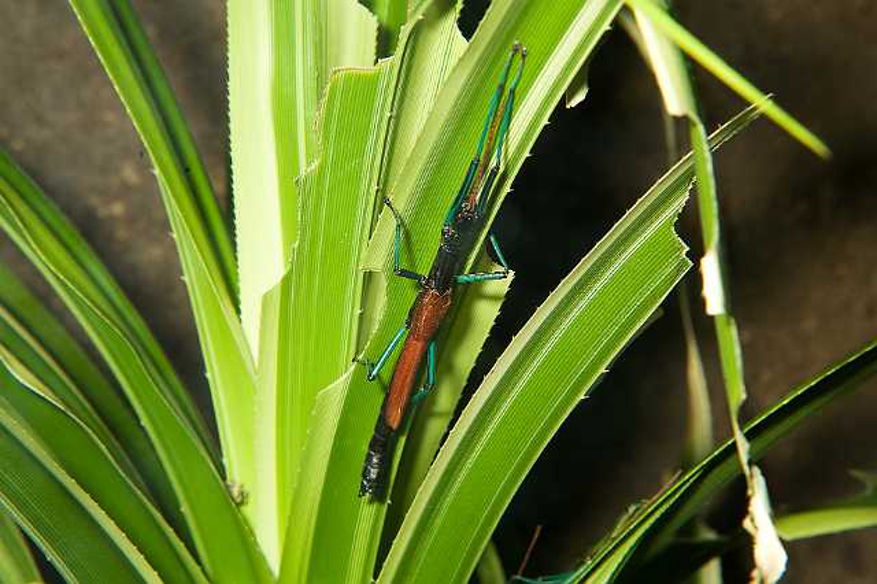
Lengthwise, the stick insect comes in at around 11.3cm.
